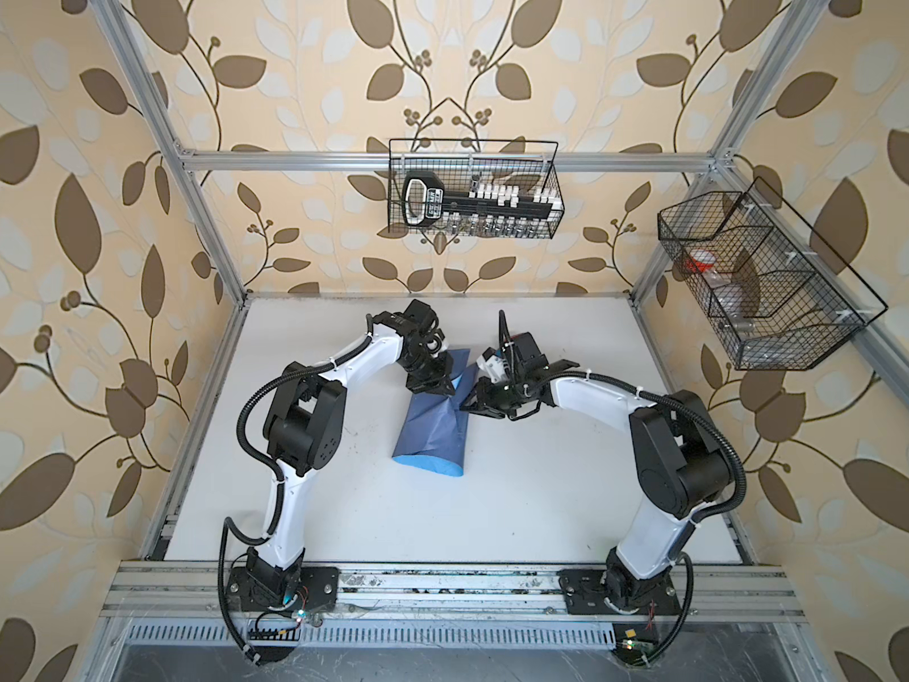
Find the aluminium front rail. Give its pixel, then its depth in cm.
(139, 591), 76.4 cm
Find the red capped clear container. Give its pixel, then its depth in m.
(701, 260), 0.820 m
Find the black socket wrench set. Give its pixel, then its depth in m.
(487, 209), 0.847 m
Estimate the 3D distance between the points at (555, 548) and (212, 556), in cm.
65.0
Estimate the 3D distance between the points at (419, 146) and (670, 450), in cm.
75.7
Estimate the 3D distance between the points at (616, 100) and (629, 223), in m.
0.329
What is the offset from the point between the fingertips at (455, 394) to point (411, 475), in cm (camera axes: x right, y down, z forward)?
-9.8, 16.7, -3.4
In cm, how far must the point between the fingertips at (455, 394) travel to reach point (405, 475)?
20.3
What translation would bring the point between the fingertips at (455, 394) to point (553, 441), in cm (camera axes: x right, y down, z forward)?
21.1, 10.4, -0.4
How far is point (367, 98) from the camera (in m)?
0.849
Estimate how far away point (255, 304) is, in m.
1.234
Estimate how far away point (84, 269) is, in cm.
69.6
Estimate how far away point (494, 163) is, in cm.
91.8
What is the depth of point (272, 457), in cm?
58.4
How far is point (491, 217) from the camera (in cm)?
88.0
